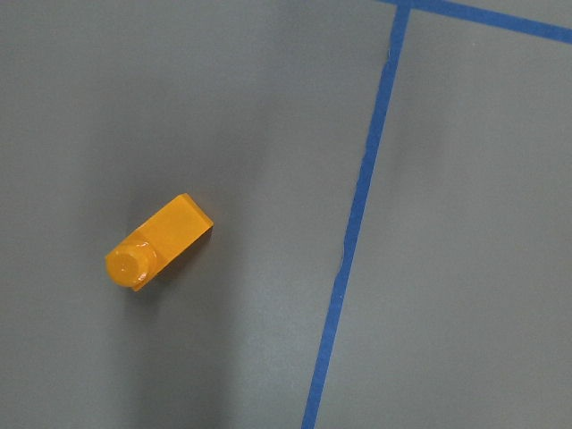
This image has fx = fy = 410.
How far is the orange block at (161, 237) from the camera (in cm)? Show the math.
Real size ≈ 7.3 cm
Edges: (113, 279), (198, 206)
Size in the image = sqrt((198 - 113)^2 + (279 - 206)^2) = 112 px
Depth = focal length * real size / size in the image = 410 * 7.3 / 112 = 26.7 cm
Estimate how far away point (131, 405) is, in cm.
31.9
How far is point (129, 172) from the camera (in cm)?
30.4
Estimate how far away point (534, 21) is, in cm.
29.5
